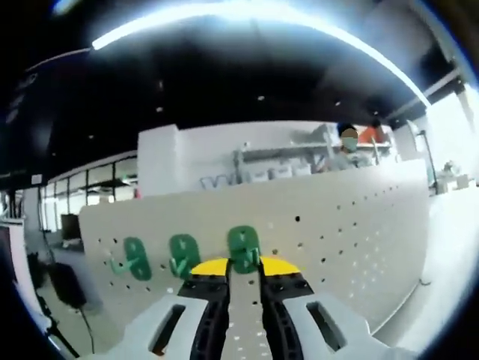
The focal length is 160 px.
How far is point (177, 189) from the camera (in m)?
2.285
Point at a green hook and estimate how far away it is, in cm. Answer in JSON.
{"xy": [244, 247], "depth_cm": 12.9}
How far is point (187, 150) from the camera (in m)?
2.593
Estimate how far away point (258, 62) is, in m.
1.605
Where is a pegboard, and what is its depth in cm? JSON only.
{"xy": [352, 240], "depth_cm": 14.3}
